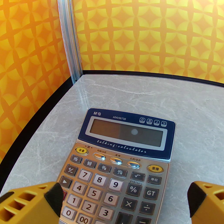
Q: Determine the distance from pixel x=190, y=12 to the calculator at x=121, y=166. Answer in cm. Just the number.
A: 40.2
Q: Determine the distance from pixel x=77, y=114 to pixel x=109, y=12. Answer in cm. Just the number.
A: 29.8
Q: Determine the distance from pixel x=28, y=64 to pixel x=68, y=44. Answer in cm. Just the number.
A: 16.5
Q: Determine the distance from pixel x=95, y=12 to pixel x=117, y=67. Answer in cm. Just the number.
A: 19.4
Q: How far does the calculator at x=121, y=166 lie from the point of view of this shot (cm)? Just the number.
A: 17.6
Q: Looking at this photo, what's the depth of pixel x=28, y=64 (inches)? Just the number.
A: 11.5
